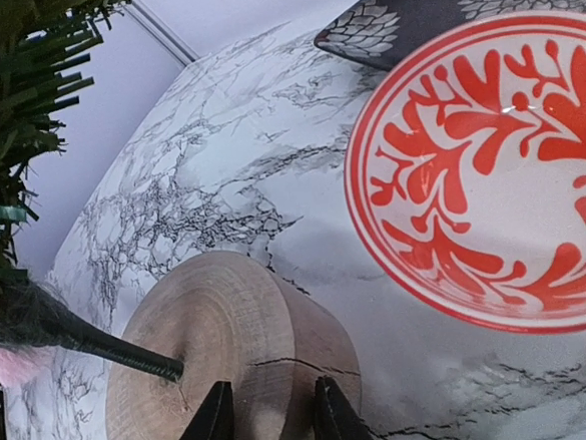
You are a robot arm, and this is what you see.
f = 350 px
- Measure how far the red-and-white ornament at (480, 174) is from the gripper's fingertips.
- 10.9 cm.
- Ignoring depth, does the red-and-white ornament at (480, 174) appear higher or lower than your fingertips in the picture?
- Higher.
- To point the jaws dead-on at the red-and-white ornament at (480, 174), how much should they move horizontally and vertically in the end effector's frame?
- 8.1 cm right and 5.2 cm up.
